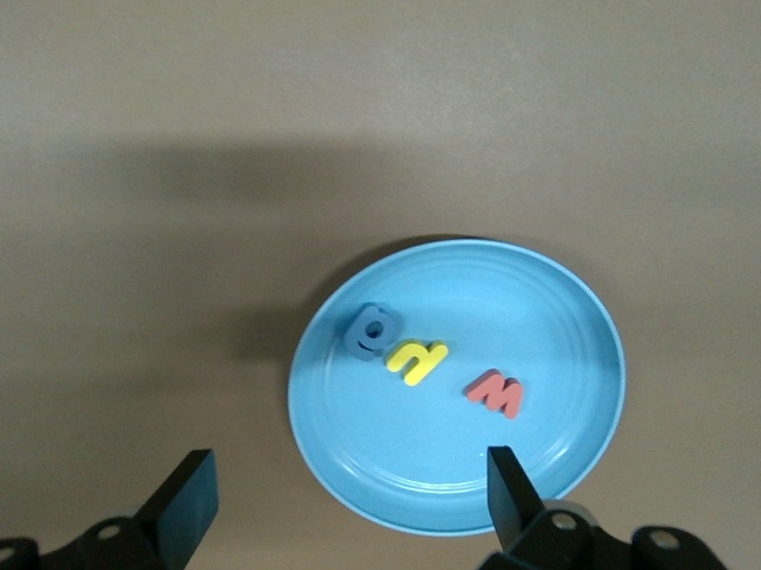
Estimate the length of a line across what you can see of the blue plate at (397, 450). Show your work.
True size ≈ 19.4 cm
Opposite edges: (303, 456), (608, 314)
Size in the image = sqrt((608 - 303)^2 + (456 - 314)^2) = 336 px
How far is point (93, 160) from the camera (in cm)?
24.5
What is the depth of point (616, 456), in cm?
31.2
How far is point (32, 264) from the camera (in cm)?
26.0
